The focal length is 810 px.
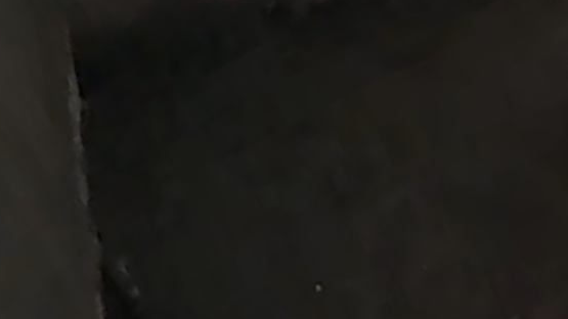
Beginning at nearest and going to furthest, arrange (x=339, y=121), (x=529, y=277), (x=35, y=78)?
(x=35, y=78), (x=529, y=277), (x=339, y=121)

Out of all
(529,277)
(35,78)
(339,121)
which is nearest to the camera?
(35,78)

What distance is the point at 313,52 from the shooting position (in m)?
1.211

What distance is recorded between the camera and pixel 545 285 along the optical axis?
105.0cm

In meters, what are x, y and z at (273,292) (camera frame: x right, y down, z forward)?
(-0.013, 0.164, 0.993)

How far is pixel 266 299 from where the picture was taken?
3.225ft

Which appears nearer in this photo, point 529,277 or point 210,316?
point 210,316

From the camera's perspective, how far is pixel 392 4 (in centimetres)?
124.7

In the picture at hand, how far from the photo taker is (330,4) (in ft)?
4.062

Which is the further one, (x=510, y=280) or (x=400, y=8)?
(x=400, y=8)

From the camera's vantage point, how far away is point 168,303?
37.51 inches

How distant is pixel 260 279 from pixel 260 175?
166 millimetres

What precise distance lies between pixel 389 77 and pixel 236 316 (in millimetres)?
454

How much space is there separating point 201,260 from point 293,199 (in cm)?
15.8

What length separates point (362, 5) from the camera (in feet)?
4.080

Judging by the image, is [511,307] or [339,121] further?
[339,121]

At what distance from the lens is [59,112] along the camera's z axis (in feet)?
3.085

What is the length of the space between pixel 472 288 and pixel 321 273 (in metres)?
0.200

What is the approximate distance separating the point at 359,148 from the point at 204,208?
0.801ft

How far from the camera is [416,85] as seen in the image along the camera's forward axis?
1214mm

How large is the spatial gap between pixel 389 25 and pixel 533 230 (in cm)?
37.1

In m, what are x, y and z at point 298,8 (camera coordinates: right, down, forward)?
(0.021, -0.228, 1.227)

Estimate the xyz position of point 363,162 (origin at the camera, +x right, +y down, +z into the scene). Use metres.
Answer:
(0.112, 0.004, 1.145)
